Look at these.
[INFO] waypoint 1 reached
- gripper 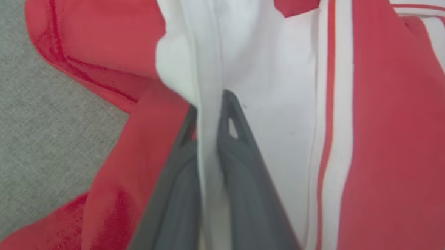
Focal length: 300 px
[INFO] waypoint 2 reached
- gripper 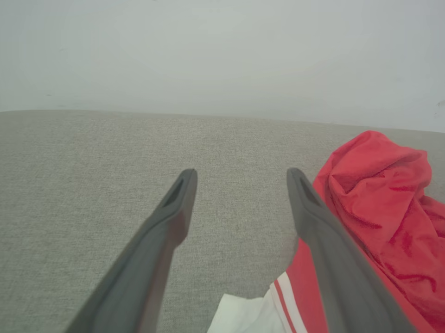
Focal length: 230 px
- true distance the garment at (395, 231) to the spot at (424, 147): 12.3in
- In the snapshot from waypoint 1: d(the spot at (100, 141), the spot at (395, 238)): 5.8in
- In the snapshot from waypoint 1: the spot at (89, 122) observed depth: 6.3in
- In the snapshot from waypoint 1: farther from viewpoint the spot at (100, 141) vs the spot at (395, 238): The spot at (100, 141)
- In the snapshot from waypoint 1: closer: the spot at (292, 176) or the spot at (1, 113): The spot at (292, 176)
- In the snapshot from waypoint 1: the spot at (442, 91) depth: 5.6in
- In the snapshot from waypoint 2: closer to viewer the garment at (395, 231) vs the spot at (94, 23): The garment at (395, 231)
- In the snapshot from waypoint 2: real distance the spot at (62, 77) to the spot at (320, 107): 26.0in
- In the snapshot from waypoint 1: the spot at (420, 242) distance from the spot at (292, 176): 2.6in
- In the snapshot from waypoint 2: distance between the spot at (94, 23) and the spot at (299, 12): 17.4in
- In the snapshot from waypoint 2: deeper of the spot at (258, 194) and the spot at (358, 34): The spot at (358, 34)
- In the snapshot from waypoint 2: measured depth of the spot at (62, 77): 22.2in
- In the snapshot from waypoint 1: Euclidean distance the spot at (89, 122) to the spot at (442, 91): 7.1in
